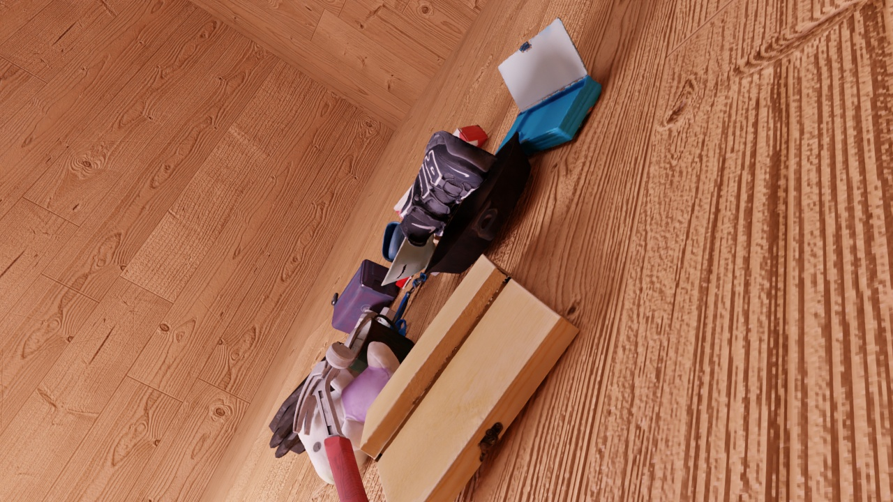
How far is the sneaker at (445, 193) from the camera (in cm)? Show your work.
Edges: (466, 141), (415, 245)
Real span across the line of sight ≈ 17.1 cm
Span in the image = √((466 - 415)² + (245 - 141)²) = 116 px
Focal length ≈ 640 px
Distance from the camera = focal length · real span / span in the image = 640 · 17.1 / 116 = 94.3 cm
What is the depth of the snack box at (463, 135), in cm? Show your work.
Edges: (393, 210), (486, 161)
Real span across the line of sight ≈ 22.4 cm
Span in the image = √((486 - 393)² + (210 - 161)²) = 105 px
Distance from the camera = focal length · real span / span in the image = 640 · 22.4 / 105 = 136.5 cm
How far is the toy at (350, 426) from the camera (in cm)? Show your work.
Edges: (379, 341), (329, 484)
Real span across the line of sight ≈ 21.4 cm
Span in the image = √((379 - 329)² + (484 - 341)²) = 151 px
Distance from the camera = focal length · real span / span in the image = 640 · 21.4 / 151 = 90.7 cm
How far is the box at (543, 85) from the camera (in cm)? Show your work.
Edges: (554, 20), (554, 147)
Real span across the line of sight ≈ 18.9 cm
Span in the image = 147 - 20 = 127 px
Distance from the camera = focal length · real span / span in the image = 640 · 18.9 / 127 = 95.2 cm
